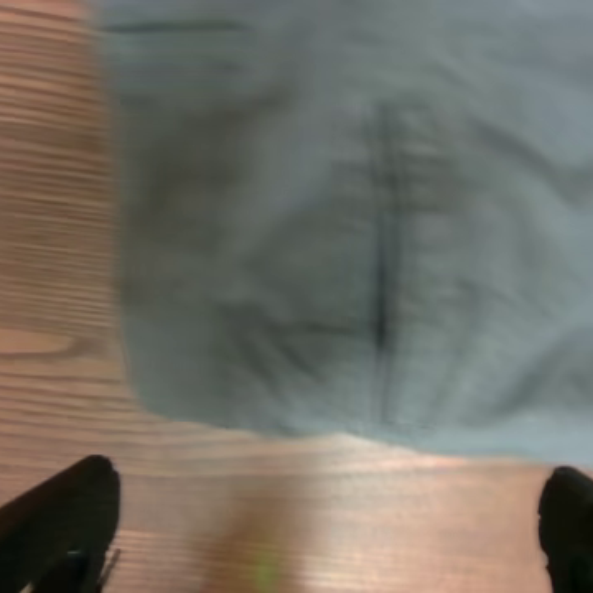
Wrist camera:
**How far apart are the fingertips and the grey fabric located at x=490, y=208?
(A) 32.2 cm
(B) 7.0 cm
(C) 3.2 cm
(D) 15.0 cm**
D

